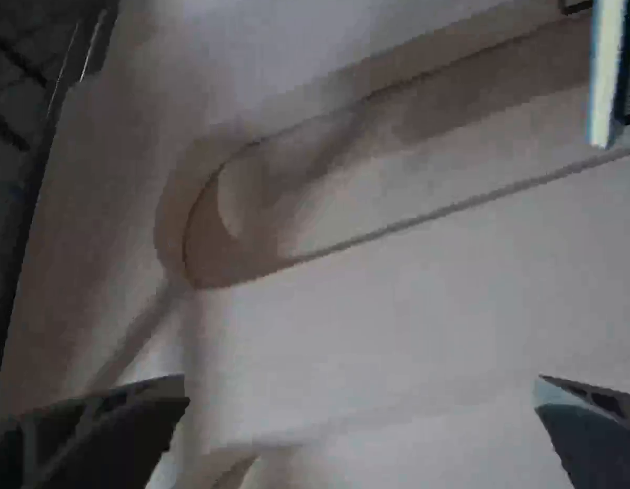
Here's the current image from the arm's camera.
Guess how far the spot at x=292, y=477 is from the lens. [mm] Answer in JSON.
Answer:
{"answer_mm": 1509}
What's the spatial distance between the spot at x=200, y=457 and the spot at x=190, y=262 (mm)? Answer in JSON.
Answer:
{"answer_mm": 861}
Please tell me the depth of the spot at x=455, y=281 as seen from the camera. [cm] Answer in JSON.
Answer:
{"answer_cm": 135.0}
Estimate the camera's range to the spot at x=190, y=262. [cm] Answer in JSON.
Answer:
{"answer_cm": 211.3}
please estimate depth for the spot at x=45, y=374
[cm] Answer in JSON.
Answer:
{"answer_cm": 192.9}
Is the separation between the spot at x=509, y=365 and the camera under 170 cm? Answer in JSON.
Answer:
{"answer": true}
